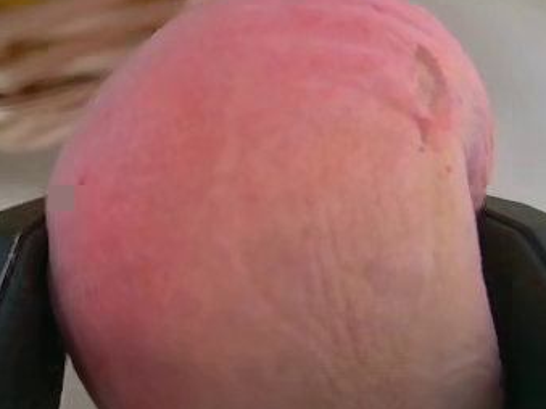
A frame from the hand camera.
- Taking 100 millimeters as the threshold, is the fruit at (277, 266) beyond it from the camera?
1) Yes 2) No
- 2) No
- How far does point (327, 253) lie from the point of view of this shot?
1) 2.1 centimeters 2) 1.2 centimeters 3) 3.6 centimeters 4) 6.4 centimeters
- 4) 6.4 centimeters
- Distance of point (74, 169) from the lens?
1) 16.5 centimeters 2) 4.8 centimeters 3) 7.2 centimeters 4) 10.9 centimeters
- 3) 7.2 centimeters
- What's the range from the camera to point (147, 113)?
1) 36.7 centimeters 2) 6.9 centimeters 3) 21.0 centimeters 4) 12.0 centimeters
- 2) 6.9 centimeters
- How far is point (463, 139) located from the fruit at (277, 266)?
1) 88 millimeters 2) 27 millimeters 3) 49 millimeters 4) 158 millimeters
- 2) 27 millimeters
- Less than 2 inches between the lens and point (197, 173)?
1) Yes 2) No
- 2) No
